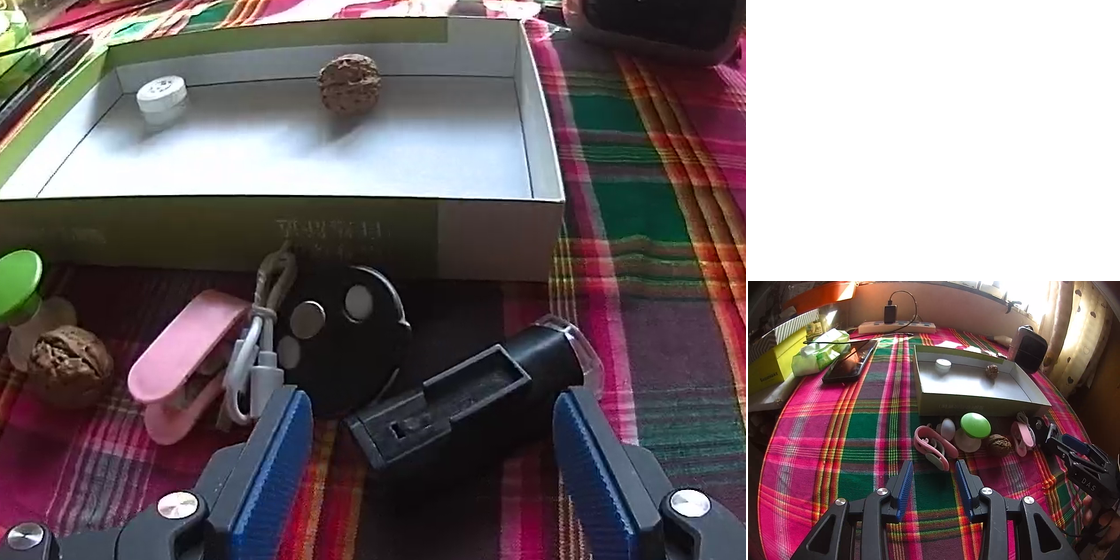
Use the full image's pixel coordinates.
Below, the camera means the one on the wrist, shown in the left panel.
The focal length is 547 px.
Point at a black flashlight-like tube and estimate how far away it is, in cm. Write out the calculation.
Position in the image: (477, 389)
Edges: (457, 364), (503, 455)
Apparent size = sqrt((503 - 457)**2 + (455 - 364)**2) = 102 px
Physical size ~ 2.6 cm
Depth = focal length * physical size / apparent size = 547 * 2.6 / 102 = 13.9 cm
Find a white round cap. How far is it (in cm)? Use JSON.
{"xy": [162, 96], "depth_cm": 24.6}
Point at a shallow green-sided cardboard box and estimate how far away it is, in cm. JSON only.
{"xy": [264, 207], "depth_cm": 16.3}
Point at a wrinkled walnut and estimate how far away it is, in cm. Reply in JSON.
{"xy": [347, 82], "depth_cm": 23.8}
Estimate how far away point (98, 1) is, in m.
0.477
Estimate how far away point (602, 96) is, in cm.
27.3
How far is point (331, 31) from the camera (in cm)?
26.5
